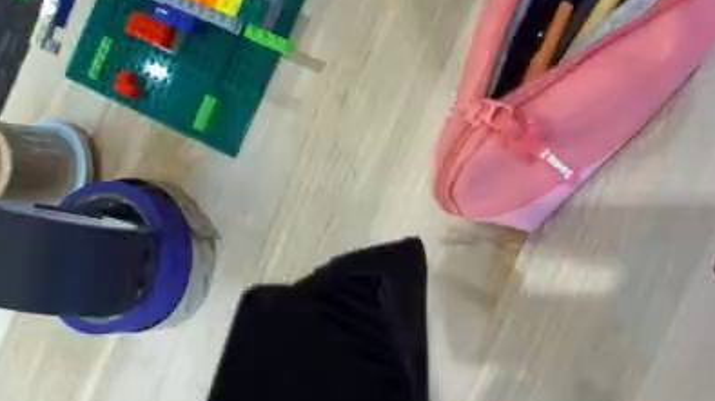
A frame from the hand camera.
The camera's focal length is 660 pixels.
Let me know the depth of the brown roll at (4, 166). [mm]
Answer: The brown roll at (4, 166) sits about 443 mm away.
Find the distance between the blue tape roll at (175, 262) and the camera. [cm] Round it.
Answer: Close to 42 cm.
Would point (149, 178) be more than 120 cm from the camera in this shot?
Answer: no
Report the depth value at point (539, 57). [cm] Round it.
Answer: It's 35 cm away.
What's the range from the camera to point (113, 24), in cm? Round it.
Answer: Roughly 50 cm from the viewpoint.
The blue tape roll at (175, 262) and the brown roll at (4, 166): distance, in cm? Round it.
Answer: Roughly 13 cm.
